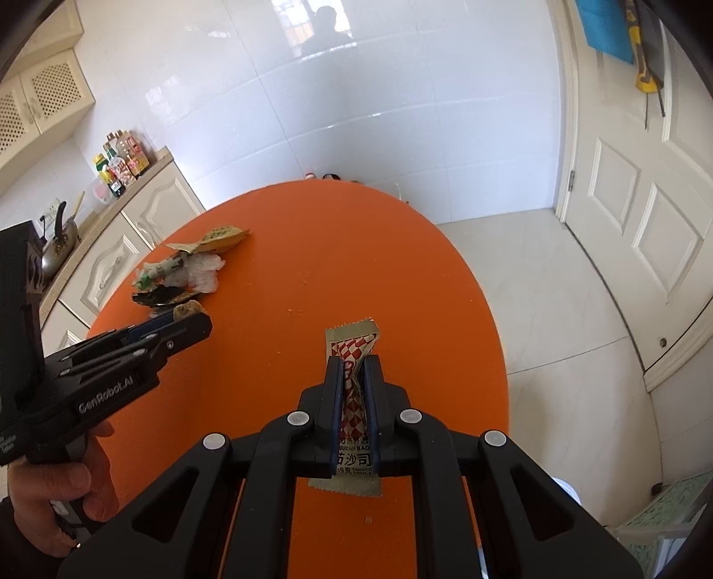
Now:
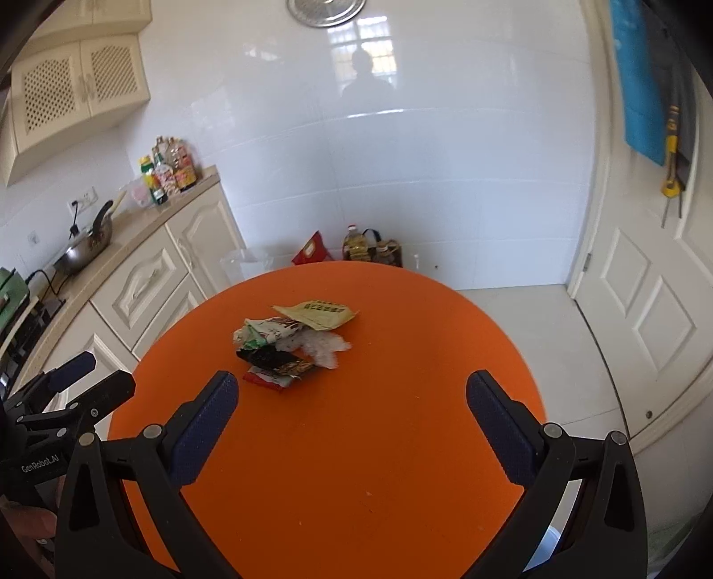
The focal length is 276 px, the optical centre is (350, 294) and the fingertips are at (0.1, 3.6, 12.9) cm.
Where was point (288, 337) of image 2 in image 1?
[174, 269]
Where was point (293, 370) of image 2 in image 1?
[173, 301]
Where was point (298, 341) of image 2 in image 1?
[185, 273]
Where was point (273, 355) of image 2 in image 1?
[162, 292]
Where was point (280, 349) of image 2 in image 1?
[168, 285]
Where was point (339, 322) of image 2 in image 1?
[221, 242]
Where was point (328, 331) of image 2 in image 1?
[205, 253]
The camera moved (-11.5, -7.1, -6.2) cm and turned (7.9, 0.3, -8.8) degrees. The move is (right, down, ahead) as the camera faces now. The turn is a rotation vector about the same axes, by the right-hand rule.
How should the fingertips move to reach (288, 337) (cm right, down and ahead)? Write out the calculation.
Same point in image 1: (174, 269)
Lens distortion: too large to triangulate
Depth by eye ≈ 31.8 cm
Right of the camera ≈ -7.2 cm
Down from the camera ≈ 5.1 cm
From the fingertips = (right, down, depth) - fingertips = (-7.2, 5.1, 31.8) - (0.1, 3.6, 12.9) = (-7.3, 1.5, 18.9) cm
Between the fingers? no
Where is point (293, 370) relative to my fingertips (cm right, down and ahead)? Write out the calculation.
Same point in image 1: (173, 301)
Lens distortion: too large to triangulate
Depth by eye ≈ 29.4 cm
Right of the camera ≈ -6.3 cm
Down from the camera ≈ 8.4 cm
From the fingertips = (right, down, depth) - fingertips = (-6.3, 8.4, 29.4) - (0.1, 3.6, 12.9) = (-6.4, 4.8, 16.5) cm
Between the fingers? no
